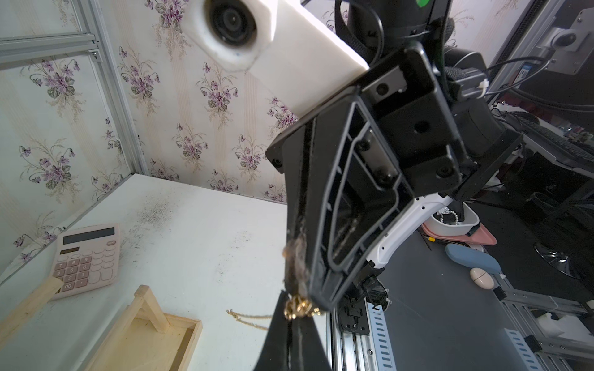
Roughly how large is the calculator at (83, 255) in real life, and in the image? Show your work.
Physical size ≈ 15.2 cm
Edge pixels: (79, 228), (89, 290)
Apparent size = √((89 − 79)² + (290 − 228)²) = 63 px
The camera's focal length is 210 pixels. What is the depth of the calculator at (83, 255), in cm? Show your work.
Depth = focal length × physical size / apparent size = 210 × 15.2 / 63 = 50.7 cm
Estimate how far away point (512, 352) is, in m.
0.50
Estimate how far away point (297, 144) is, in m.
0.12
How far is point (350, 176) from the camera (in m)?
0.11
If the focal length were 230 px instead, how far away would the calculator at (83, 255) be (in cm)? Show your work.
Depth = focal length × physical size / apparent size = 230 × 15.2 / 63 = 55.5 cm
